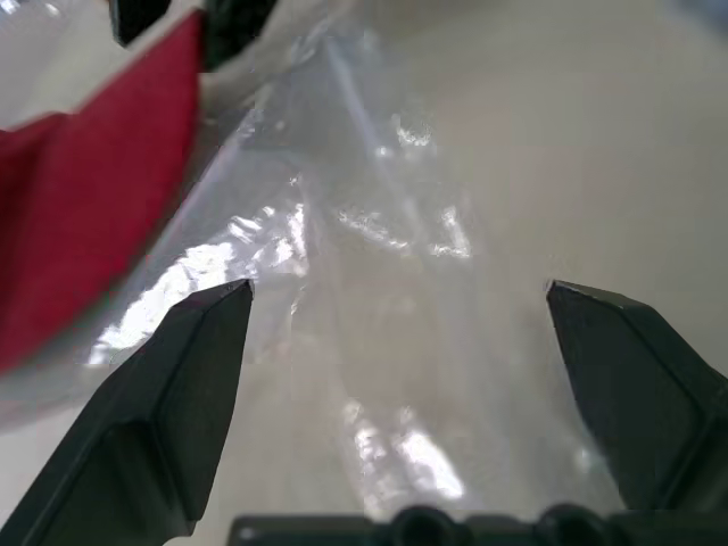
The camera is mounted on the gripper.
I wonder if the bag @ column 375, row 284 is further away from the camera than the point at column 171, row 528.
yes
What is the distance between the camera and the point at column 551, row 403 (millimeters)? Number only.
101
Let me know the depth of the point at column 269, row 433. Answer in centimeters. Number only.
11.9
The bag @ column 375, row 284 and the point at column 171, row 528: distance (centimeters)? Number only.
8.2
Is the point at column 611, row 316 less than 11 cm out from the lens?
yes
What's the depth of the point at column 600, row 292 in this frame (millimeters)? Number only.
88
